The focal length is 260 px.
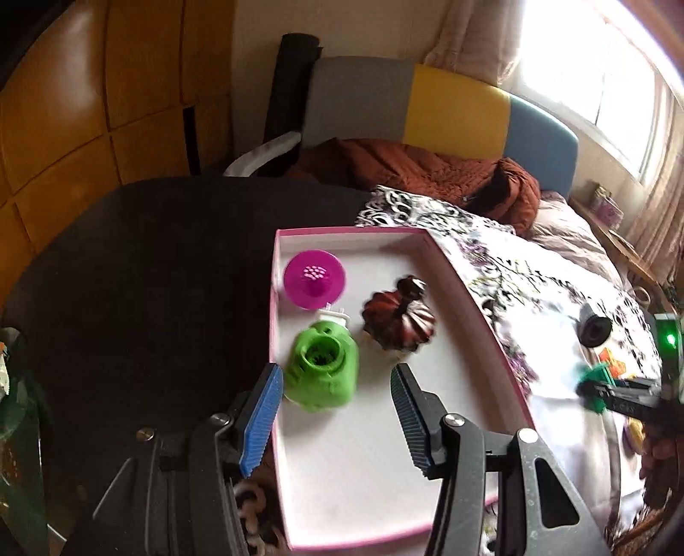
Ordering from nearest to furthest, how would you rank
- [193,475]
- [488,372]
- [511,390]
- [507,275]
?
[193,475] < [511,390] < [488,372] < [507,275]

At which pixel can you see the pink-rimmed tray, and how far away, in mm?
(456, 331), 243 mm

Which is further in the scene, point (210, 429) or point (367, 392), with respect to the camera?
point (367, 392)

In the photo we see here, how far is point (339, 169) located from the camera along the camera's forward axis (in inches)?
26.91

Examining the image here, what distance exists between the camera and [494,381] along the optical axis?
0.646 ft

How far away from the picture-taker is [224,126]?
1.03 m

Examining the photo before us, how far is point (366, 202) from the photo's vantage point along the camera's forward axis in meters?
0.42

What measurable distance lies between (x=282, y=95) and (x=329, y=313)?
41.69 inches

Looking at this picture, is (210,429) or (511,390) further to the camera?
(511,390)

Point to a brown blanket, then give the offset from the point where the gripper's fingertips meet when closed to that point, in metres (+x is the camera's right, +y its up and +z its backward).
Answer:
(411,171), offset (0.208, 0.387, -0.518)

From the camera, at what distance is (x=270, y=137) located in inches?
37.67

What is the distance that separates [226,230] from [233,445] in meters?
0.34

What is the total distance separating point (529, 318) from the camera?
10.54 inches

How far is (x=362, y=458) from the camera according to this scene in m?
0.16

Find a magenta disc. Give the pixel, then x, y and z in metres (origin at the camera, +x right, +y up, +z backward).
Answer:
(314,285), at (-0.020, 0.013, -0.244)

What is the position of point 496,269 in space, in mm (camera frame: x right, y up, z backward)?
(234, 42, -330)

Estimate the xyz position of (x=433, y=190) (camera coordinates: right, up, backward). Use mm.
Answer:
(250, 279, -603)

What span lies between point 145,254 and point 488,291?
474 mm

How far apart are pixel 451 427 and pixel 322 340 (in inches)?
4.86

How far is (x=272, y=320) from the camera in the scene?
0.20m
